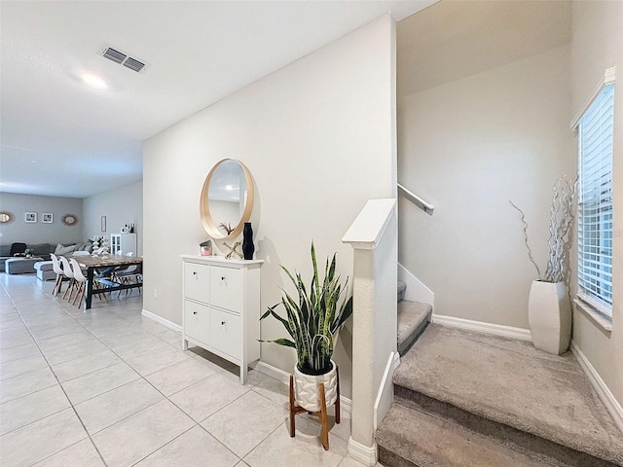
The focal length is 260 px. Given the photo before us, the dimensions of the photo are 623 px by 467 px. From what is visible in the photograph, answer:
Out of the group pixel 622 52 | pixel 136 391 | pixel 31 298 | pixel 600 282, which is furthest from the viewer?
pixel 31 298

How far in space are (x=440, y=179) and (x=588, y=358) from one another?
1579mm

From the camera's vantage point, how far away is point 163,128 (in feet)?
10.7

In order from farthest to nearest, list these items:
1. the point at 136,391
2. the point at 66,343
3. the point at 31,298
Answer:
the point at 31,298
the point at 66,343
the point at 136,391

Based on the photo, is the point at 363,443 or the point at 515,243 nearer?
the point at 363,443

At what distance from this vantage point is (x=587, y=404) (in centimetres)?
126

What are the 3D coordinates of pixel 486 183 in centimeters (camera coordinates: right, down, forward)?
(148, -42, 221)

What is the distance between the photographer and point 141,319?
11.5ft

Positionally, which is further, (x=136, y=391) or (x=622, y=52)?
(x=136, y=391)

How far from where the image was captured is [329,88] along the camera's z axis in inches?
70.9

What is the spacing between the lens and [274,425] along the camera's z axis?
62.2 inches

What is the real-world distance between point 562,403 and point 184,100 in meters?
3.54

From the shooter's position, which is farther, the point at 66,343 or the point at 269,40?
the point at 66,343

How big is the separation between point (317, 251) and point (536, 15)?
2.11 meters

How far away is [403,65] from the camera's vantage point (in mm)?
2213

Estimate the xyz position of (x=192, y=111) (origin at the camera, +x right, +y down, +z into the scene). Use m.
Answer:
(-1.29, -1.32, 2.81)

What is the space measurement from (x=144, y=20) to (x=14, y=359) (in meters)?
3.11

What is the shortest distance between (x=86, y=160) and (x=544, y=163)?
6490 mm

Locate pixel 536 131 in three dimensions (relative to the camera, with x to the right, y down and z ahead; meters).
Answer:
(1.73, -0.78, 2.00)

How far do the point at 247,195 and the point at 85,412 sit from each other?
183cm

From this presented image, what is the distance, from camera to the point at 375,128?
1.58 m

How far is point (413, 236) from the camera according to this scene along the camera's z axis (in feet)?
8.42

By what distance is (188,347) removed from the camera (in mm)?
2615
